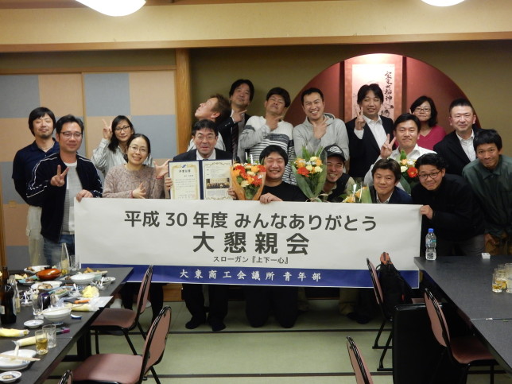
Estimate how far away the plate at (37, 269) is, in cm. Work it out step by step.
Edge pixels: (23, 269), (48, 267)
True span ≈ 15.9 cm
Span in the image = sqrt((48 - 23)^2 + (269 - 267)^2) = 25 px
Focal length ≈ 750 px
Distance from the camera = focal length * true span / span in the image = 750 * 15.9 / 25 = 477.0 cm
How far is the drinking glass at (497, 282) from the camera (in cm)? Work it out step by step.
Edge pixels: (497, 272), (498, 293)
True span ≈ 11.3 cm
Span in the image = sqrt((498 - 497)^2 + (293 - 272)^2) = 21 px
Distance from the camera = focal length * true span / span in the image = 750 * 11.3 / 21 = 403.6 cm
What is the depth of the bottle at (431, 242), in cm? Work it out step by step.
Edge pixels: (430, 228), (430, 260)
True span ≈ 20.9 cm
Span in the image = 260 - 228 = 32 px
Distance from the camera = focal length * true span / span in the image = 750 * 20.9 / 32 = 489.8 cm
